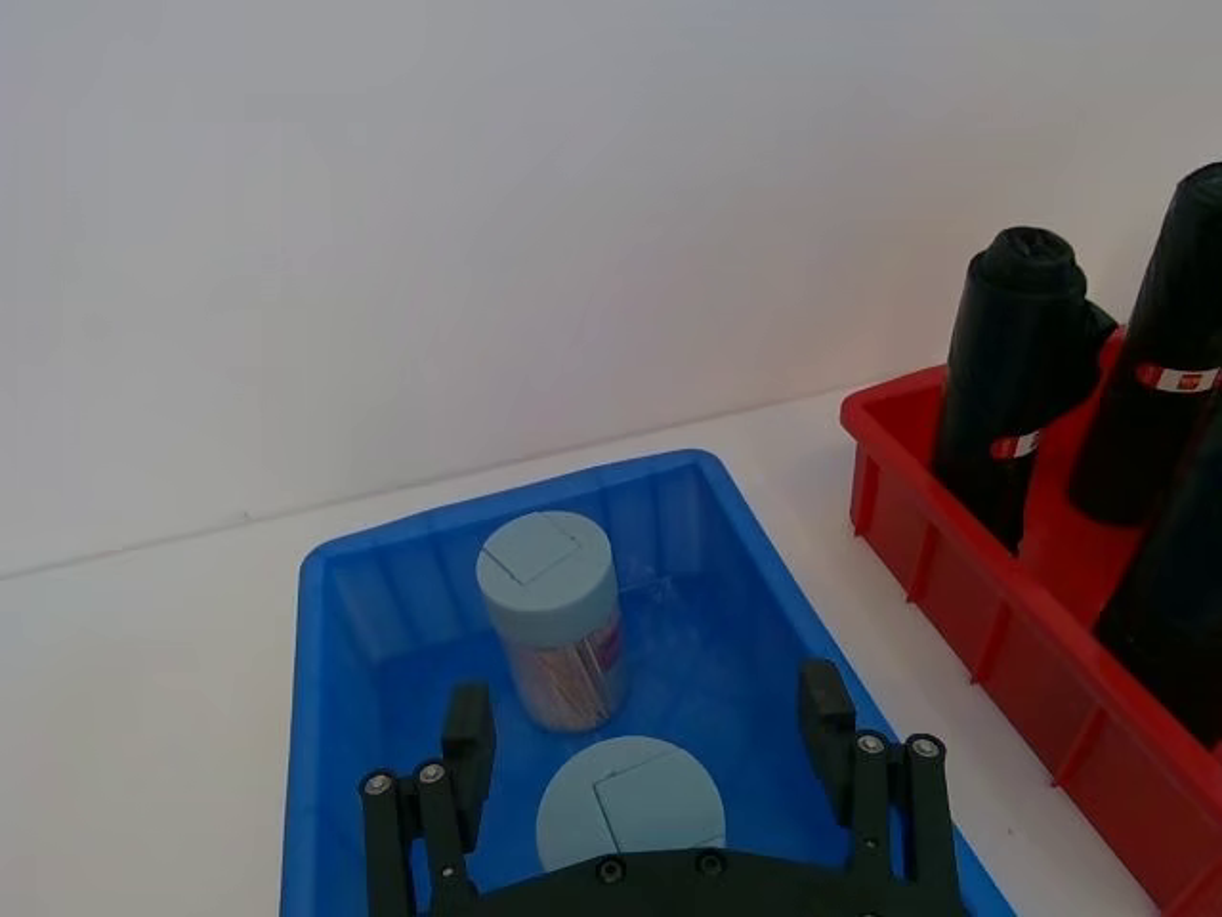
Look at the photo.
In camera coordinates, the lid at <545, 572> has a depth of 26 centimetres.
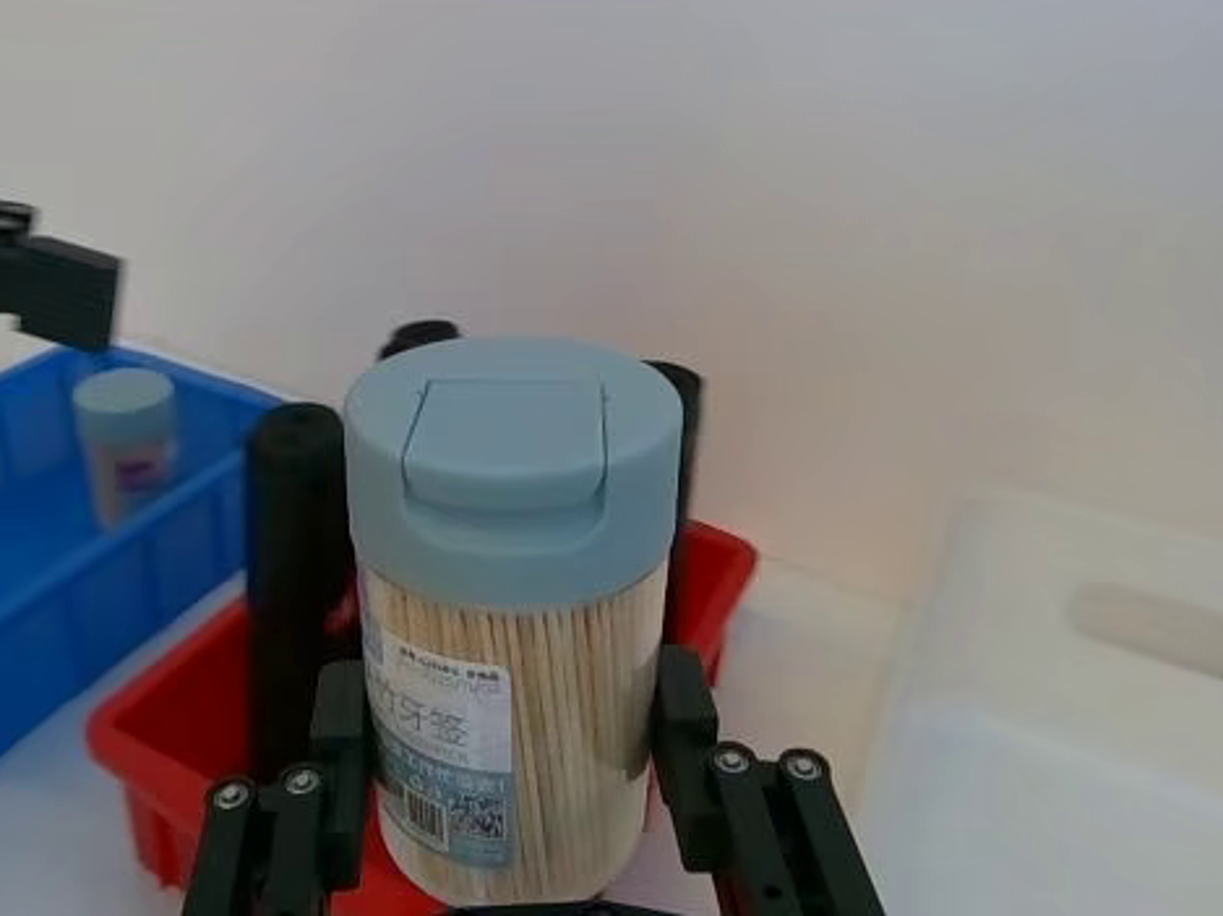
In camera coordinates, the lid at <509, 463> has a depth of 12 centimetres.
